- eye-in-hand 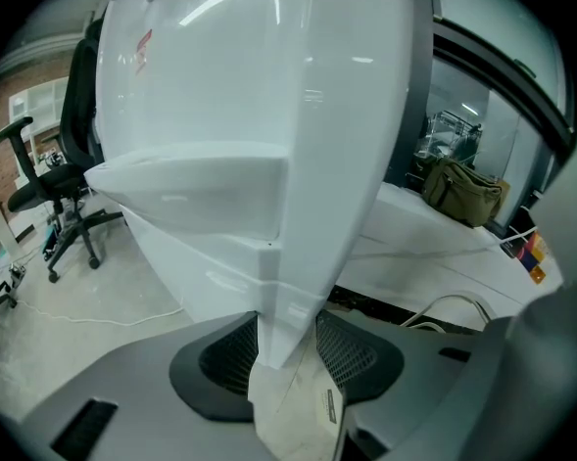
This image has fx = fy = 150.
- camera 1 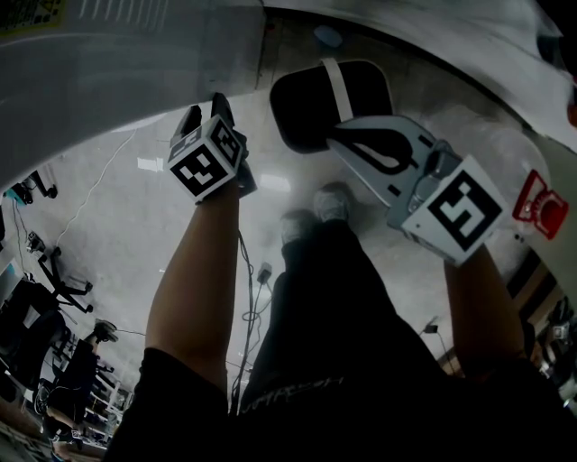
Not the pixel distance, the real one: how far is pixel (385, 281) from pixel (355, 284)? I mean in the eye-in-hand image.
0.087 metres
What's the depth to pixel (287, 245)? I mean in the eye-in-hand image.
0.068 metres
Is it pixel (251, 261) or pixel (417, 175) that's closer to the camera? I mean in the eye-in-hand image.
pixel (251, 261)
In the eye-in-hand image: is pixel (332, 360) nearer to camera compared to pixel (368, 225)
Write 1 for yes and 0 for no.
1
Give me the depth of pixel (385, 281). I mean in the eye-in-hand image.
0.368 metres
